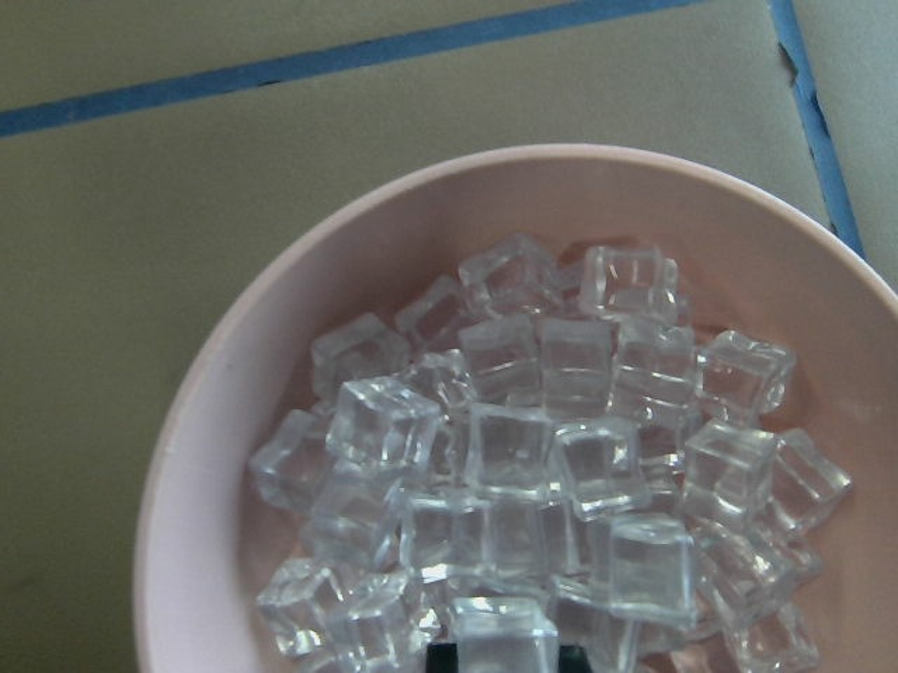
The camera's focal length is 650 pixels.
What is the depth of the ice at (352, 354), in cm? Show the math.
Real span ≈ 2.9 cm
Endpoints: (313, 371), (399, 334)
Apparent span = √((399 - 313)² + (371 - 334)²) = 94 px
Distance from the camera = focal length × real span / apparent span = 650 × 2.9 / 94 = 20.1 cm
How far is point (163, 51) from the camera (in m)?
0.26
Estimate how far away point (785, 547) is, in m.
0.20
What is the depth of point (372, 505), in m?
0.18
